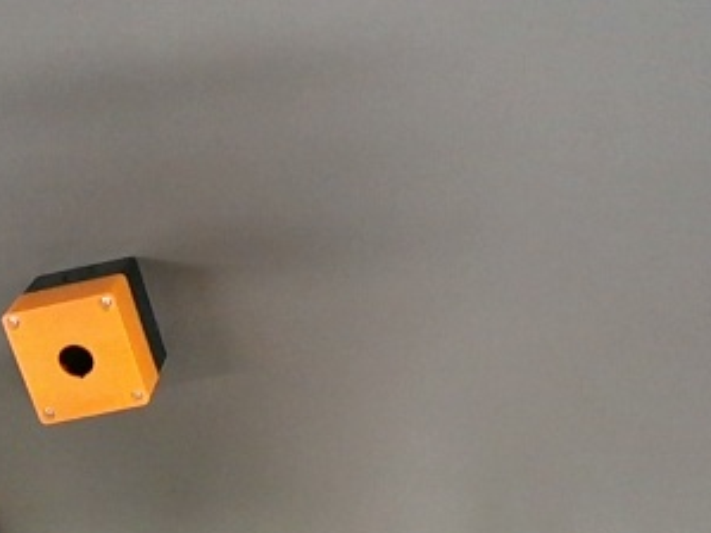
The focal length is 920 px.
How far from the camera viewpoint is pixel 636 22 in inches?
21.36

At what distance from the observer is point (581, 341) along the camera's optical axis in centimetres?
62.1

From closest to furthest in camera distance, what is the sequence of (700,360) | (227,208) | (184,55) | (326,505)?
(184,55) < (227,208) < (700,360) < (326,505)

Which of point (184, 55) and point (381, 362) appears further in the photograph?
point (381, 362)

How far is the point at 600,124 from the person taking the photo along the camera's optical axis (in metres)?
0.57

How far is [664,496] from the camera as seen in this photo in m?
0.67

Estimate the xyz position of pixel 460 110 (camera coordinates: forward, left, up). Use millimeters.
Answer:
(563, -64, 96)

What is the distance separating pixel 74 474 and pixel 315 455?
0.565 feet

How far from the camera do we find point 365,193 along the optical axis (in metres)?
0.58

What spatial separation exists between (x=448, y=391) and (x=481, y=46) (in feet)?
0.77

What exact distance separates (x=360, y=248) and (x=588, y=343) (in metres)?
0.17

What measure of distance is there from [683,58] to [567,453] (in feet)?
0.92

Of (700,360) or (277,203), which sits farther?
(700,360)

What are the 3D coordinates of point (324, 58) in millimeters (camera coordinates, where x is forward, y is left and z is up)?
(552, 19, 126)

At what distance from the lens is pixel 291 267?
60.2 centimetres

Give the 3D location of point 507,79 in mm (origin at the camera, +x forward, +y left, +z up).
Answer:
(556, -93, 114)

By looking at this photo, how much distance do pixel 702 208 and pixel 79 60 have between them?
0.40m

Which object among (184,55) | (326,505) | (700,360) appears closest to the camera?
(184,55)

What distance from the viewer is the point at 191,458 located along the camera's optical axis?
0.66 m

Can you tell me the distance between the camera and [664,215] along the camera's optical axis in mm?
588

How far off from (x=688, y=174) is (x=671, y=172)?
0.036ft

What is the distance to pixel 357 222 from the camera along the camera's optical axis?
0.59m

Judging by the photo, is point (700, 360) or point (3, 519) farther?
point (3, 519)
